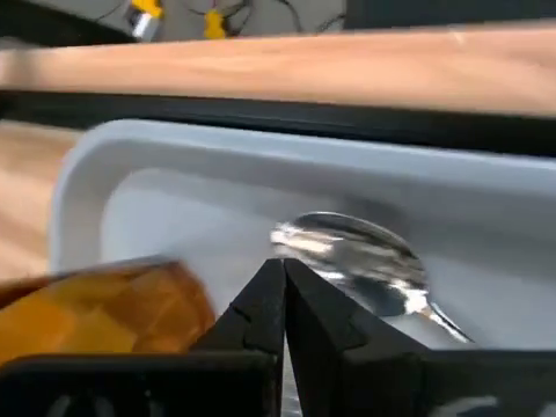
Q1. Which lies at the greater depth: point (90,99) or point (517,331)?
A. point (90,99) B. point (517,331)
A1. A

Q2. Estimate depth: the spoon located at (353,257).
A. 6 centimeters B. 29 centimeters C. 3 centimeters D. 13 centimeters
A2. D

Q3. Say which is more distant from the camera: point (550,278) or point (45,269).
A. point (550,278) B. point (45,269)
A3. B

Q4. Distance of point (550,278) relative to the spoon located at (353,257)?
A. 3 centimeters B. 6 centimeters C. 11 centimeters D. 21 centimeters
A4. B

Q5. Compute the depth of point (450,66) in camera coordinates.
A. 16 centimeters B. 11 centimeters
A5. B

Q6. What distance is point (269,102) from the camera at?
A. 64 centimeters B. 13 centimeters C. 29 centimeters
A6. B

Q7. For the log: distance between point (450,66) and point (269,102)?
A. 6 centimeters B. 4 centimeters
A7. A

